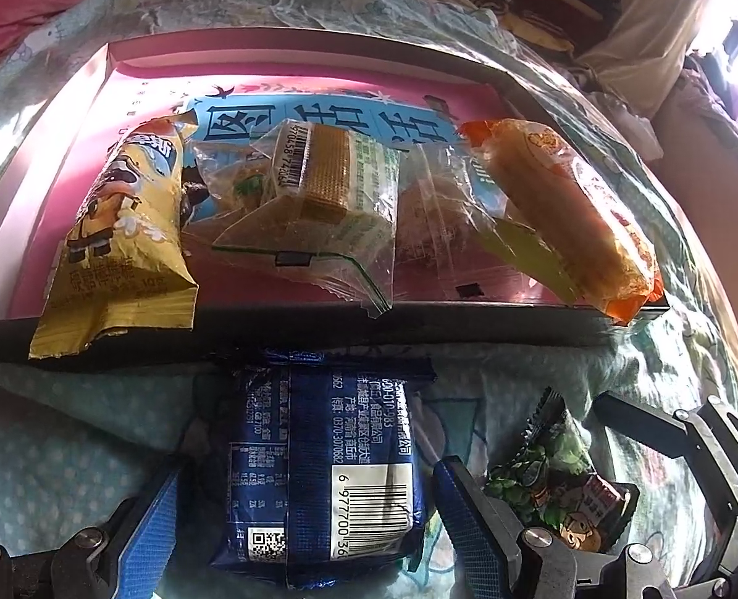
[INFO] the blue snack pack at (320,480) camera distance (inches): 3
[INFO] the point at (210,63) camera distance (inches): 8
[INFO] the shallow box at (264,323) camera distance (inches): 4
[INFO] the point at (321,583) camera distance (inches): 3
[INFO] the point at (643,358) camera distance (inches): 7
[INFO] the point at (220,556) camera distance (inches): 3
